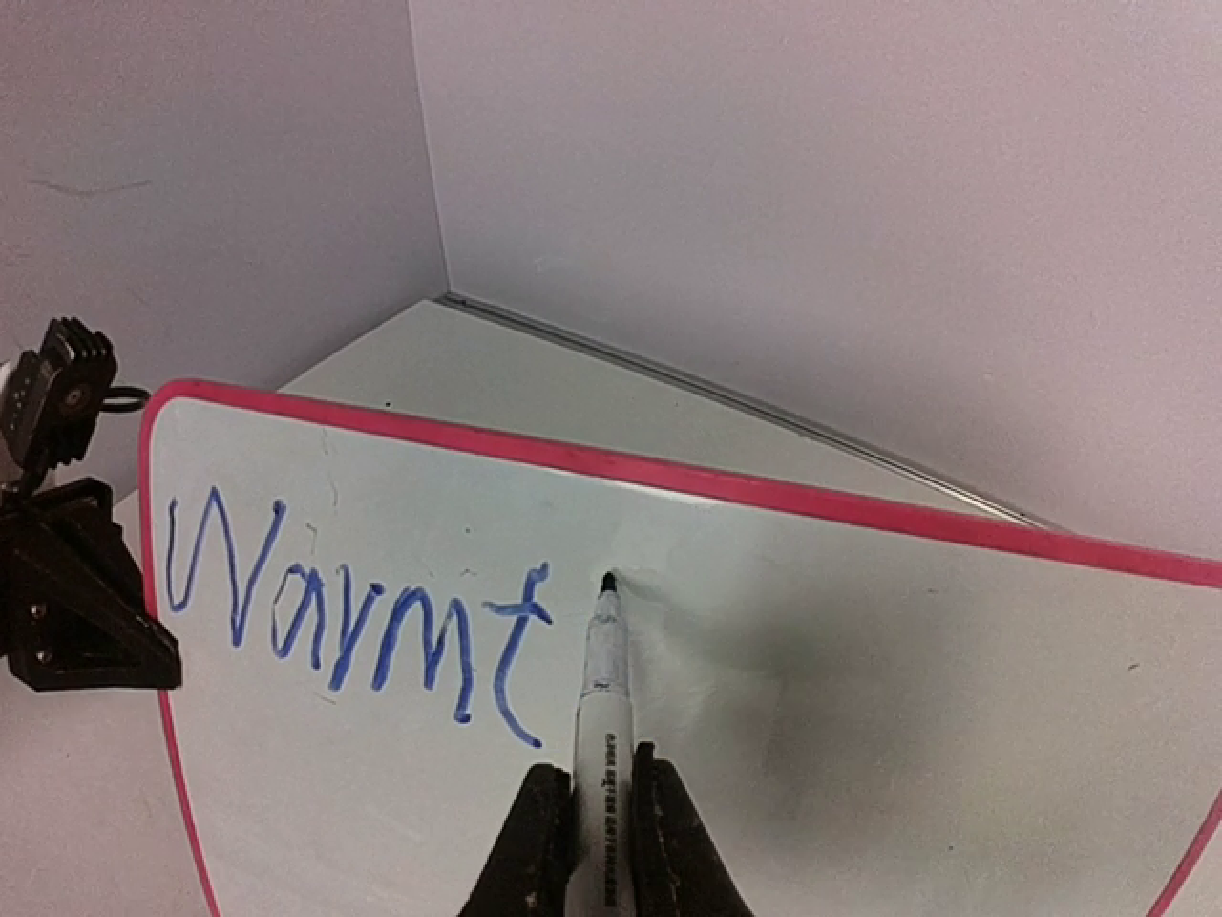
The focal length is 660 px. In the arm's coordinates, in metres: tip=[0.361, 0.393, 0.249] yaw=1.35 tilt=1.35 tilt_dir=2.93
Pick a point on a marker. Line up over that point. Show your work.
Marker: at (600, 883)
Going straight down, the gripper lands at: (610, 788)
Error right in the image ≈ -0.002 m
Error up in the image ≈ -0.020 m
Image right, in the arm's axes = (cos(yaw), sin(yaw)) = (cos(1.35), sin(1.35)) = (0.219, 0.976)
Image up, in the arm's axes = (-sin(yaw), cos(yaw)) = (-0.976, 0.219)
Move = error right · image right + error up · image up = -0.002 · (0.219, 0.976) + (-0.020) · (-0.976, 0.219) = (0.019, -0.006) m
Target = tip + move = (0.361, 0.393) + (0.019, -0.006) = (0.380, 0.387) m
Length of the move = √(0.019² + (-0.006)²) = 0.01992 m
Lined up already (within 0.02 m)? 0.01992 < 0.02, so yes
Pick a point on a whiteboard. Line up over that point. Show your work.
Whiteboard: at (888, 721)
Going straight down, the gripper lands at: (610, 788)
Error right in the image ≈ 0.062 m
Error up in the image ≈ 0.023 m
Image right, in the arm's axes = (cos(yaw), sin(yaw)) = (cos(1.35), sin(1.35)) = (0.219, 0.976)
Image up, in the arm's axes = (-sin(yaw), cos(yaw)) = (-0.976, 0.219)
Move = error right · image right + error up · image up = 0.062 · (0.219, 0.976) + 0.023 · (-0.976, 0.219) = (-0.009, 0.066) m
Target = tip + move = (0.361, 0.393) + (-0.009, 0.066) = (0.352, 0.459) m
Length of the move = √((-0.009)² + 0.066²) = 0.067 m
Lined up already (within 0.02 m)? 0.067 ≥ 0.02, so no
